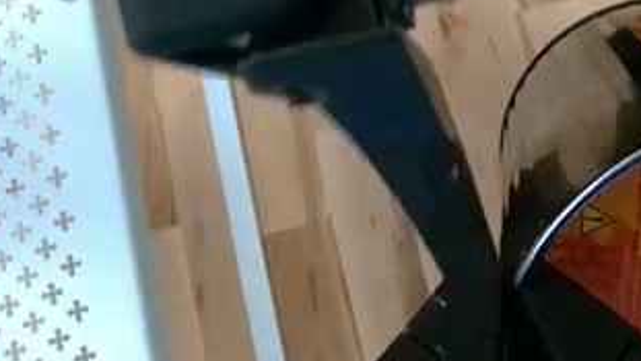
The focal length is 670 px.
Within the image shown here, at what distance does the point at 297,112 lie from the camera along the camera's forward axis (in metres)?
0.40

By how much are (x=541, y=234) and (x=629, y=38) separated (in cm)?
4.8

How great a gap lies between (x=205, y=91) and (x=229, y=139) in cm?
3.4

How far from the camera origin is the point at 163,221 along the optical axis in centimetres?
40.7

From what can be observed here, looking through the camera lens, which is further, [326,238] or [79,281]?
[326,238]

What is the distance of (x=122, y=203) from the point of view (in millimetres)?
242

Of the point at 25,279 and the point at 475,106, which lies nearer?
the point at 25,279

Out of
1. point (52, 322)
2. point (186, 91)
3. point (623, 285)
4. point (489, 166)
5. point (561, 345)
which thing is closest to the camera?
point (561, 345)

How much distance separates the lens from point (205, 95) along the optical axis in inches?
16.29

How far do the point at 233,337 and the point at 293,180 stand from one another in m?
0.09

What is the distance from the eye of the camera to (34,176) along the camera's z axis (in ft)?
0.82

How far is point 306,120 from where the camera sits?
398mm

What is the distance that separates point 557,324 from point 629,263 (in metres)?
0.04

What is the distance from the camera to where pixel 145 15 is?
11.1 cm

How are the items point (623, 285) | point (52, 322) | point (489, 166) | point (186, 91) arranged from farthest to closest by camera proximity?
point (186, 91) → point (489, 166) → point (52, 322) → point (623, 285)

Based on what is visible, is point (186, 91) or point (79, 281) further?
point (186, 91)

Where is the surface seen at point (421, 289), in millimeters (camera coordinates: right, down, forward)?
(57, 61, 367)

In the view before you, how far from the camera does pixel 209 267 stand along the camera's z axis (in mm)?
395

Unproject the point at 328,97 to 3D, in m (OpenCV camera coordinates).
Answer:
(0.002, -0.014, 0.114)

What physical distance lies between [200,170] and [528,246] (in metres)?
0.34

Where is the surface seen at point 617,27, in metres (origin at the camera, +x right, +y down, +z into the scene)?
(0.055, -0.028, 0.116)

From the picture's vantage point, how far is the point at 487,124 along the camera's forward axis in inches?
14.66

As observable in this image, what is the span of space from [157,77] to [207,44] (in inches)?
12.70
